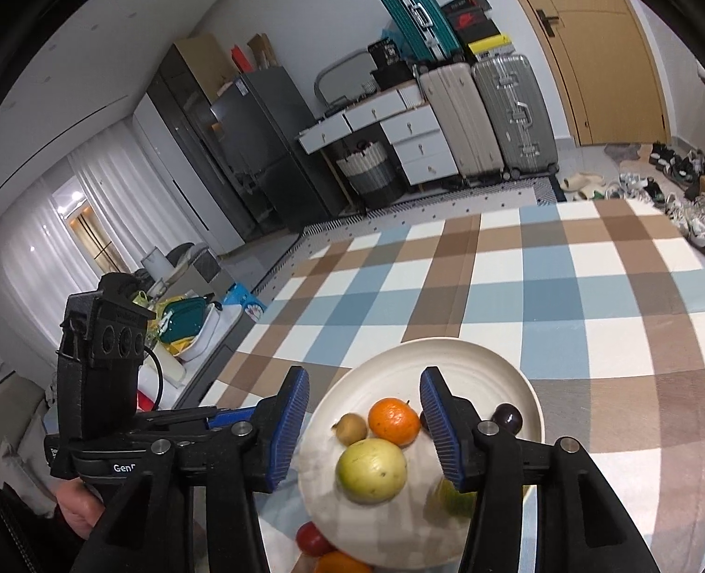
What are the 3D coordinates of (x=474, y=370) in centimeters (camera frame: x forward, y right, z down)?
(24.7, 11.6, 7.9)

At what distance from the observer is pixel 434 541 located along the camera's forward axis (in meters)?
0.143

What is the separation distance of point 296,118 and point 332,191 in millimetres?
782

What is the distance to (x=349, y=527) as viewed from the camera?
0.575ft

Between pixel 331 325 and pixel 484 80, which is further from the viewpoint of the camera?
pixel 484 80

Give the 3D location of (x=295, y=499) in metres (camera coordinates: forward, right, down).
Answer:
(0.230, -0.061, 0.215)

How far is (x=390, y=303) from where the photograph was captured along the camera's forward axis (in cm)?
41.9

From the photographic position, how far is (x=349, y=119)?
6.133ft

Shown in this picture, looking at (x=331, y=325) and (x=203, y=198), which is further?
(x=203, y=198)

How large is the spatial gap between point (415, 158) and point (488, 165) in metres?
0.534

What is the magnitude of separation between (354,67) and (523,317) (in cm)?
249.4

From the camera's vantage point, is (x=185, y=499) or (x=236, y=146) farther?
(x=236, y=146)

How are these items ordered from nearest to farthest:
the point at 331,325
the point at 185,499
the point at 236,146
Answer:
the point at 185,499 → the point at 331,325 → the point at 236,146

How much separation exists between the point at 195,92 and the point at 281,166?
56.90 inches

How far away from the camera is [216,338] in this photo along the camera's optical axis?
2.932 feet

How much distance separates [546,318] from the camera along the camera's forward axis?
257 millimetres

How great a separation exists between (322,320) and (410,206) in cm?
176.8

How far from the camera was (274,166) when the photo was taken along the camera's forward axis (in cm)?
240.7

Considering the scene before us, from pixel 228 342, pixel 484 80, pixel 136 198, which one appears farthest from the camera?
pixel 136 198

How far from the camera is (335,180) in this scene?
252.8 centimetres

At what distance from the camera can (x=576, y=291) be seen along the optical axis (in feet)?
0.843

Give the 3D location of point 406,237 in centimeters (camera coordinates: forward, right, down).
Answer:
(55.6, 10.7, -9.8)

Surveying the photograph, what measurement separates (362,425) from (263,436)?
19.2cm
